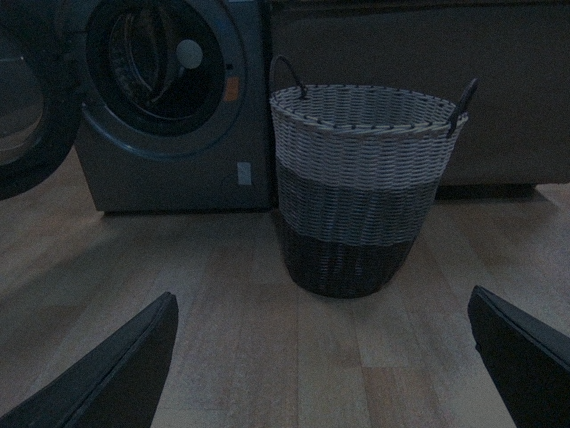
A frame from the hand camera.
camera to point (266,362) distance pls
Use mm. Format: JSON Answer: {"value_mm": 686}
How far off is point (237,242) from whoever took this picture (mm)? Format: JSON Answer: {"value_mm": 1037}
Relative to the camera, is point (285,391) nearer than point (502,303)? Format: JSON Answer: {"value": false}
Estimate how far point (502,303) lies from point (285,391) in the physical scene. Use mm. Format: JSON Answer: {"value_mm": 619}
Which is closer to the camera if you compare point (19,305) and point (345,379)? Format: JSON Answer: {"value": "point (345,379)"}
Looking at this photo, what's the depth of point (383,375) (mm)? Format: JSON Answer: {"value_mm": 649}
